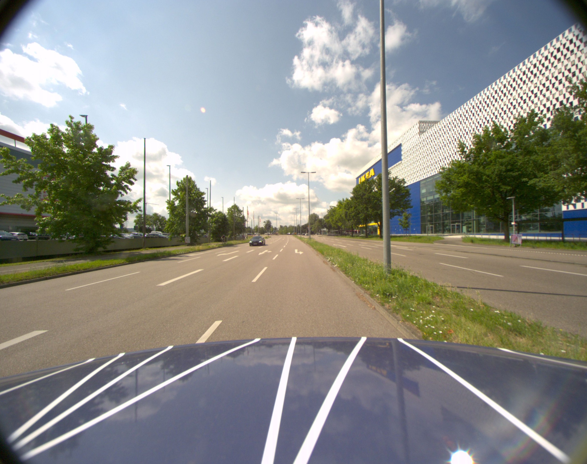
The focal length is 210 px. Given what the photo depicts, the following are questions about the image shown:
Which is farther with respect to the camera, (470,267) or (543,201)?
(543,201)

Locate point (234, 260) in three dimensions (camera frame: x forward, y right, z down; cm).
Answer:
(1360, -396, 171)

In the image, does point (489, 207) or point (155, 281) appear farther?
point (489, 207)

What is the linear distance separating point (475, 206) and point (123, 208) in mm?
38311

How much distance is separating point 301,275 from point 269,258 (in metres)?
6.28

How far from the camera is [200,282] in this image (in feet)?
24.1

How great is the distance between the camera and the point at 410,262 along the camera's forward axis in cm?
1090

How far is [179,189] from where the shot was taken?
3021cm

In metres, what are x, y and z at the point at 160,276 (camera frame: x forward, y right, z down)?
(8.84, -5.74, 1.80)

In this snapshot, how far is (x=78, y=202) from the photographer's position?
47.6 ft

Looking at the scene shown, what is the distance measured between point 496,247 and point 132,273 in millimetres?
28648

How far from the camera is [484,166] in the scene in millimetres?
24348

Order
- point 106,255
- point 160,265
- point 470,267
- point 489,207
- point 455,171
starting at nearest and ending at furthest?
point 470,267 → point 160,265 → point 106,255 → point 489,207 → point 455,171

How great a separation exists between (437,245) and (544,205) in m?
11.4

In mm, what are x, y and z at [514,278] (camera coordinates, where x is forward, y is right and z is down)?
(7299, 7778, 1563)

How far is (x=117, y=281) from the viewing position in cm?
811

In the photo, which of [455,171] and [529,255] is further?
[455,171]

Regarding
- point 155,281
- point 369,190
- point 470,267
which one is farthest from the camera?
point 369,190

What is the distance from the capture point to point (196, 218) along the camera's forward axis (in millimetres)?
31197

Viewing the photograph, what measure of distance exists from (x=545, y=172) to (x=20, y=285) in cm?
3648

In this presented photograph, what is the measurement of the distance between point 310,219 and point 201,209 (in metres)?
18.0

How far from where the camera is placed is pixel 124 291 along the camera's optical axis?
6.57 metres

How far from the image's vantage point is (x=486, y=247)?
66.5 feet
